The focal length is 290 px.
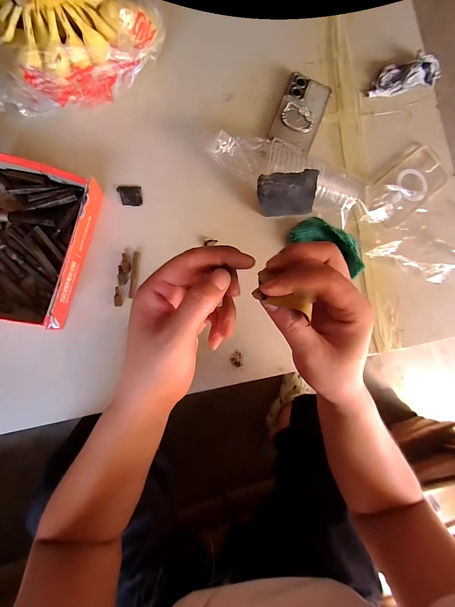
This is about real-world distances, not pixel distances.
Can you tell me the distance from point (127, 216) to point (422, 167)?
1.711ft

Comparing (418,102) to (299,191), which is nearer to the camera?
(299,191)

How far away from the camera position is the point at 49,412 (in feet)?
1.35

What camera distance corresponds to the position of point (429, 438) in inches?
29.63

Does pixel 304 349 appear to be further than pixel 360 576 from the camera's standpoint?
No

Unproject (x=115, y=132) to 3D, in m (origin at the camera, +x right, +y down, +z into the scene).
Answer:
(-0.171, -0.261, 0.438)

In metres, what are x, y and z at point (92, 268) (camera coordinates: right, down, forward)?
(-0.200, -0.052, 0.427)

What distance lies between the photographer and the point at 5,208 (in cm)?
40.2

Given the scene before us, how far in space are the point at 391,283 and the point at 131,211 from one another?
1.421 ft

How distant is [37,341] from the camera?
41.5cm

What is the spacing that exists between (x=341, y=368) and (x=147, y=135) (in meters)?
0.44

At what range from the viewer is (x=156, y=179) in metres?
0.45

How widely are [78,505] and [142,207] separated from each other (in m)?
0.38

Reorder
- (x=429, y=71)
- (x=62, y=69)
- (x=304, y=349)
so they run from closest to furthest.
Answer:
(x=304, y=349) → (x=62, y=69) → (x=429, y=71)

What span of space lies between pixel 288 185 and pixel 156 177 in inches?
7.98

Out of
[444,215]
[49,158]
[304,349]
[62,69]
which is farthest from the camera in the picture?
[444,215]

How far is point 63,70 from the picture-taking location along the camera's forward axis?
14.41 inches

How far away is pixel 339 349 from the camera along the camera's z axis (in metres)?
0.21

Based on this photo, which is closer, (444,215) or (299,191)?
(299,191)

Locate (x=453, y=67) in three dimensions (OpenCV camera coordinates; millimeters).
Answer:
(785, -820, 999)

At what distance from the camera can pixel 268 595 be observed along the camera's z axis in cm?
26.6

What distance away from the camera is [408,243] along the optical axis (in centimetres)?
46.4

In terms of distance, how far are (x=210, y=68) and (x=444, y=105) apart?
3.524 ft
